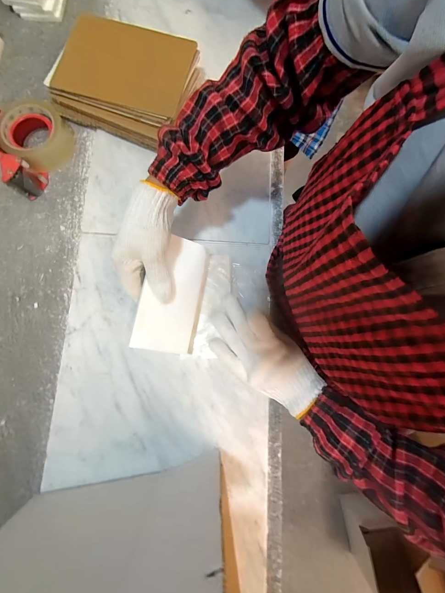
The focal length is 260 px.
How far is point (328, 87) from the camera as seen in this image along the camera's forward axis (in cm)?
22.7

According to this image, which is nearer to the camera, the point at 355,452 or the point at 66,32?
the point at 355,452

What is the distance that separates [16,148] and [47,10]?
33.0 cm

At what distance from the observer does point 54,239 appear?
0.417 meters

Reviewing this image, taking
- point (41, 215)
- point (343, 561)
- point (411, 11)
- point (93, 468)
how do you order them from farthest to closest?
point (343, 561) → point (41, 215) → point (93, 468) → point (411, 11)

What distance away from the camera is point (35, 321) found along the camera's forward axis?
0.398 m

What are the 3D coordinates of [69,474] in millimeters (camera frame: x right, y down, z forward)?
(-207, 237, 370)

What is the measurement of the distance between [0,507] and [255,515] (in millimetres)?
341

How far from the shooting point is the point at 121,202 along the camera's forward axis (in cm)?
41.0

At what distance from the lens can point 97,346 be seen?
391 mm

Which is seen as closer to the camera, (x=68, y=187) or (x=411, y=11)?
(x=411, y=11)

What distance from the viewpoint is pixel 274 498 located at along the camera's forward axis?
1.270 feet

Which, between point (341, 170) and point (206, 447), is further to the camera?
point (206, 447)

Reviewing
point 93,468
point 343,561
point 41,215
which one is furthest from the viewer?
point 343,561

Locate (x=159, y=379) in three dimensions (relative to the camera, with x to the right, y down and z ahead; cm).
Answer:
(-9.3, 11.9, 39.2)

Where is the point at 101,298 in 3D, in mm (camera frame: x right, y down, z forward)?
(-185, 1, 396)

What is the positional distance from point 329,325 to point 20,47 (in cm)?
74.1

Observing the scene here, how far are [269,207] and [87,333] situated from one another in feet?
1.146

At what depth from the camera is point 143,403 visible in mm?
386

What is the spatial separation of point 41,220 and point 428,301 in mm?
516

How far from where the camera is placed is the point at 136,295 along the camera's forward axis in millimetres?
325

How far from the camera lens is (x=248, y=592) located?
0.368m

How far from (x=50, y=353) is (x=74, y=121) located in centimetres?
39.5
